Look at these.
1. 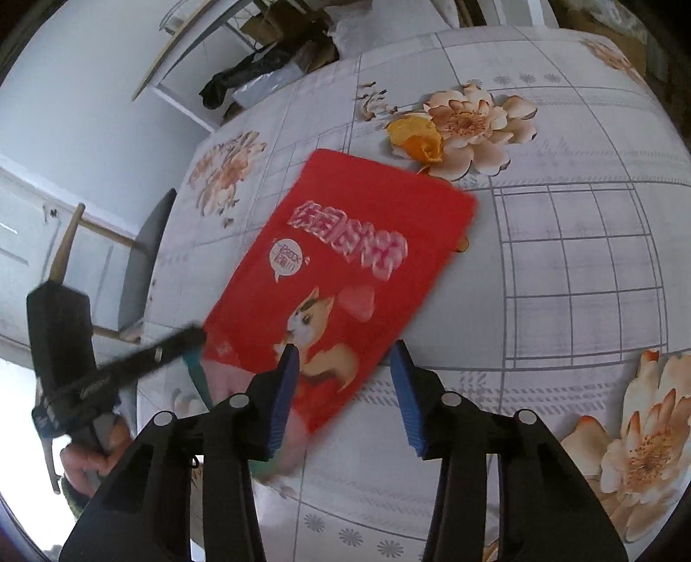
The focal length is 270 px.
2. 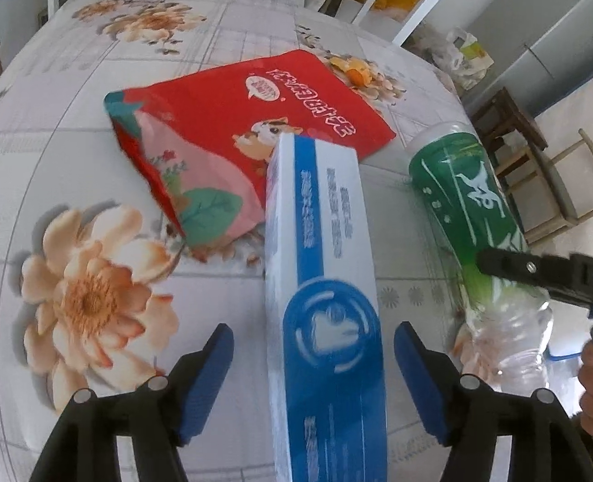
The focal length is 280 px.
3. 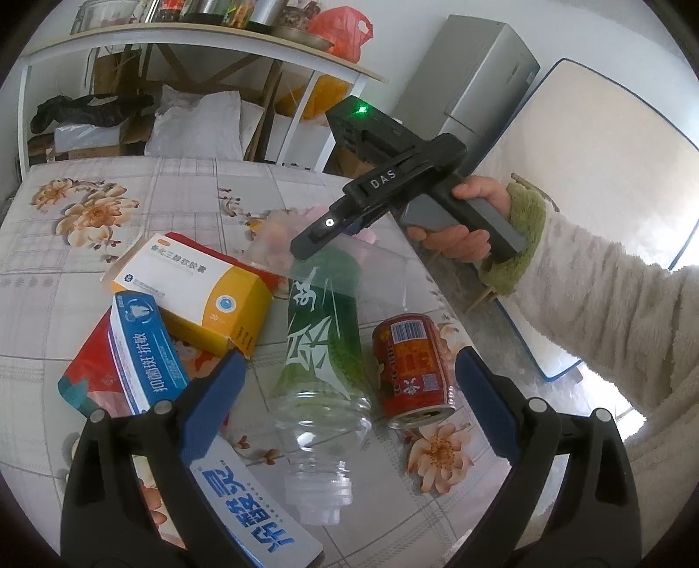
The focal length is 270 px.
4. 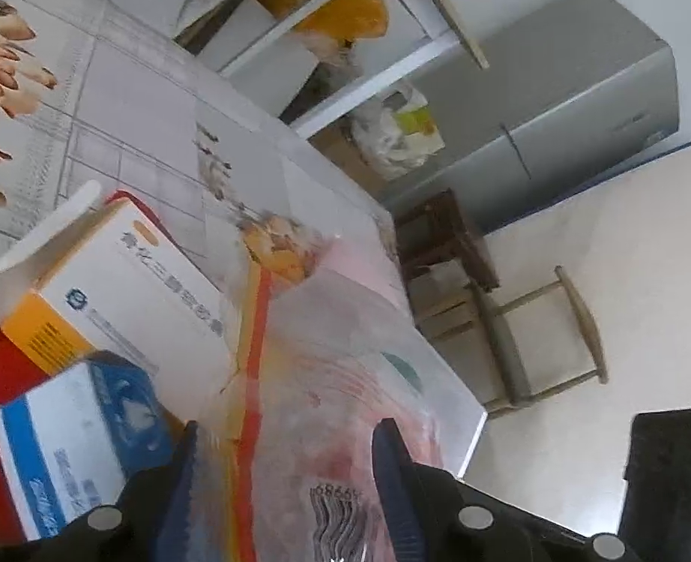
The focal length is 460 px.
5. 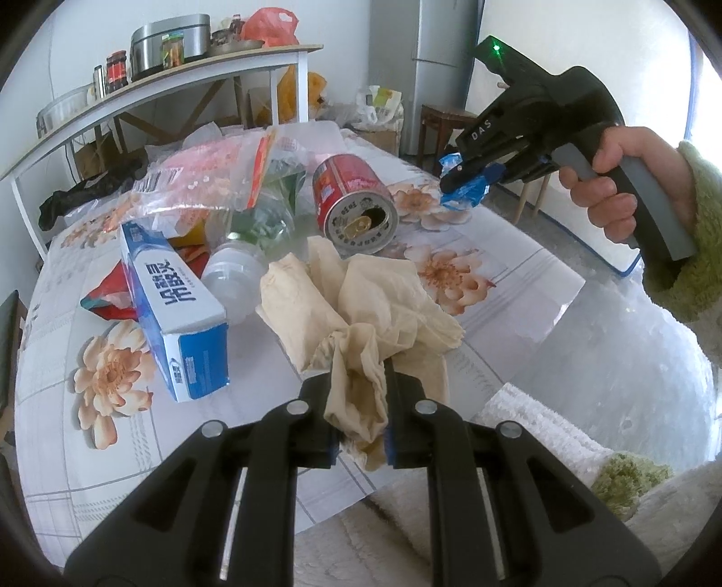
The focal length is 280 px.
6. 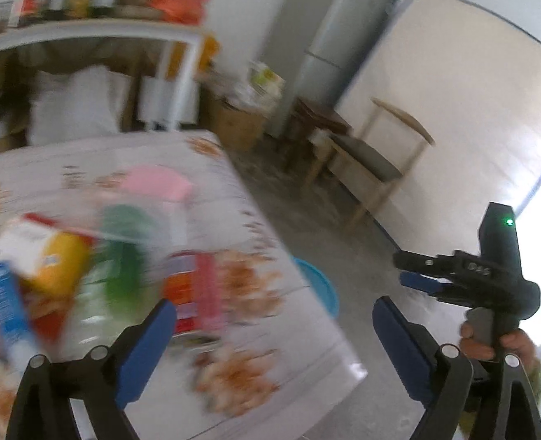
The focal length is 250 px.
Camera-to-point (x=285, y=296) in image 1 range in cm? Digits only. 17.3
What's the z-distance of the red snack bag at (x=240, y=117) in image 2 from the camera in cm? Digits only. 18.9
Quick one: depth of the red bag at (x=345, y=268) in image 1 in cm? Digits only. 15.5
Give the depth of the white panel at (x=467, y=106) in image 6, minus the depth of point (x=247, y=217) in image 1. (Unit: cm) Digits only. 80.9
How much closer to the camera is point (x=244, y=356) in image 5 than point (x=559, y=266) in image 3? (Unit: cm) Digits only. 5.6
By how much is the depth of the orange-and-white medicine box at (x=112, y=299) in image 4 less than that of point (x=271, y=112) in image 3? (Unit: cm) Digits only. 112.5
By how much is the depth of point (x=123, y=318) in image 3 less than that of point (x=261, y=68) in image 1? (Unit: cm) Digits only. 50.6
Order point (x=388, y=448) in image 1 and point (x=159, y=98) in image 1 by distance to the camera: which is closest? point (x=388, y=448) in image 1
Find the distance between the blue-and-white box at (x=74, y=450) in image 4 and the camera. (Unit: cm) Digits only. 10.3
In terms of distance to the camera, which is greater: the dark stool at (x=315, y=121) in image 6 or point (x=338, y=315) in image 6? dark stool at (x=315, y=121) in image 6
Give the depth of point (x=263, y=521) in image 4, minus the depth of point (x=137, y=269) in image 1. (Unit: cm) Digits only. -51.4
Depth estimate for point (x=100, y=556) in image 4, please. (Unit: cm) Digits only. 5.8
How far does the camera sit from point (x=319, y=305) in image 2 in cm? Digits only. 11.2
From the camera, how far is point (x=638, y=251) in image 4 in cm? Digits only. 163.2
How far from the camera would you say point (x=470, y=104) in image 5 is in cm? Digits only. 151.6
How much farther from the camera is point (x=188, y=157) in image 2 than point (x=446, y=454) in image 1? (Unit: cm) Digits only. 9.5
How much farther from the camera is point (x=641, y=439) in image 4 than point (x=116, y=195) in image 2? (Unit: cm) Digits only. 8.4
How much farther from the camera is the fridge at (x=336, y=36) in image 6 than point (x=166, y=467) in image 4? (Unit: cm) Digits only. 132.9
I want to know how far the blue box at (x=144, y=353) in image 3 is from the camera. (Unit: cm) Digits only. 12.0
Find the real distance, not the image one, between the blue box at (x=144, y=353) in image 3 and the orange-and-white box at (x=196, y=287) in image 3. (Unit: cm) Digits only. 7.8
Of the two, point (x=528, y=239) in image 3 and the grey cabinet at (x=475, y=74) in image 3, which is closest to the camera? point (x=528, y=239) in image 3
